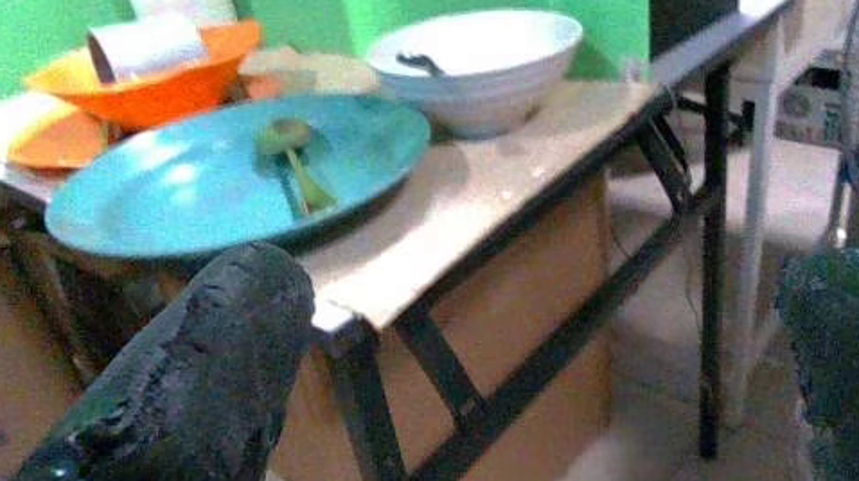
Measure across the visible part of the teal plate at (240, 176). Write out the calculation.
Physical size ≈ 21.7 cm
Edge pixels: (46, 210), (427, 144)
Size in pixels = √((427 - 46)² + (210 - 144)²) = 387 px
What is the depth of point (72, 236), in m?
0.38
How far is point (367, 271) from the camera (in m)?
0.37
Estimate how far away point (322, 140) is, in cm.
49.9
